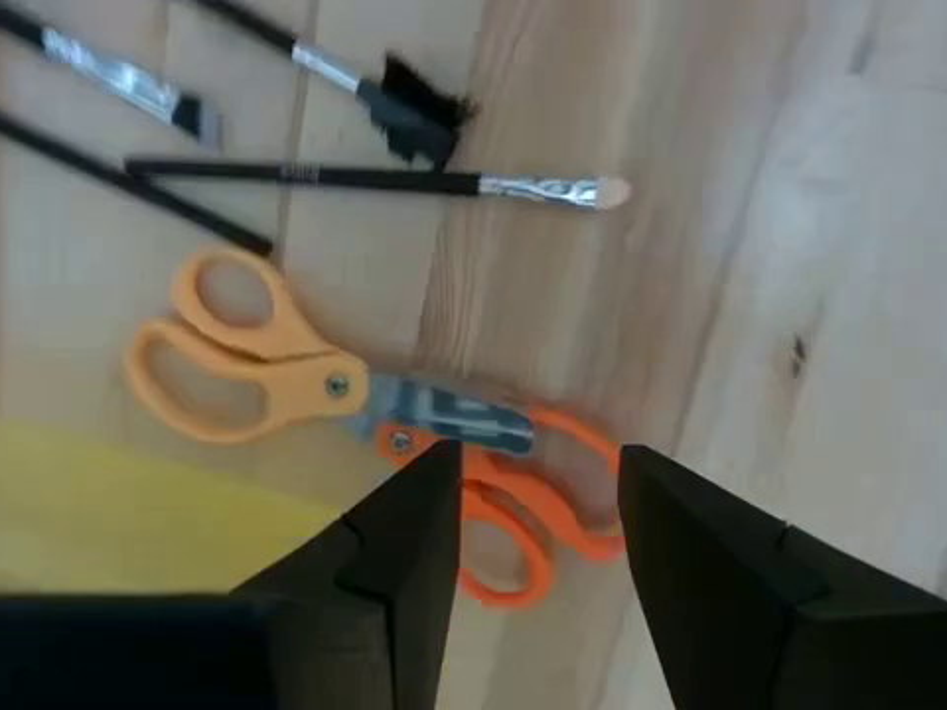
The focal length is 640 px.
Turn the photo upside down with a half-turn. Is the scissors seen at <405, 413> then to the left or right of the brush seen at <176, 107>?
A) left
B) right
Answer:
A
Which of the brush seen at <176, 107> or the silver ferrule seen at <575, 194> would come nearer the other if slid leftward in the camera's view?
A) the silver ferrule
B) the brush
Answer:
A
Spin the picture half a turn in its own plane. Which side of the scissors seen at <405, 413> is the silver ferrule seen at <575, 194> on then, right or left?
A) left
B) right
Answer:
A
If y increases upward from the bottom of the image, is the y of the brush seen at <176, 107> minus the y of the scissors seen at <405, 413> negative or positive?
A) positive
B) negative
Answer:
A
